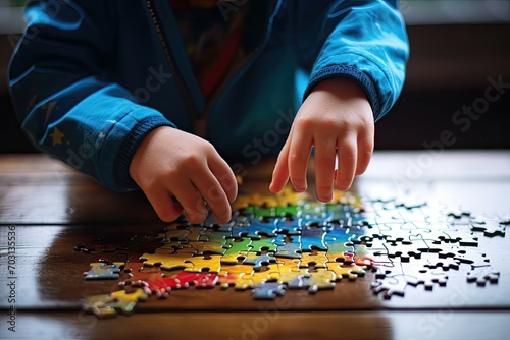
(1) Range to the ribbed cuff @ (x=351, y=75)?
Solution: 881mm
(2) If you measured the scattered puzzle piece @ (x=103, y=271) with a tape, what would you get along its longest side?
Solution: 32mm
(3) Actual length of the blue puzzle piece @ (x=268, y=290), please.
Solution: 26mm
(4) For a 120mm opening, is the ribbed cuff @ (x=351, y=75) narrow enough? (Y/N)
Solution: Y
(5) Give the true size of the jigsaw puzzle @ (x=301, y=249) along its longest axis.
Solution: 366mm
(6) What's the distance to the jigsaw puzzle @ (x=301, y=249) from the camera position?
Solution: 831mm
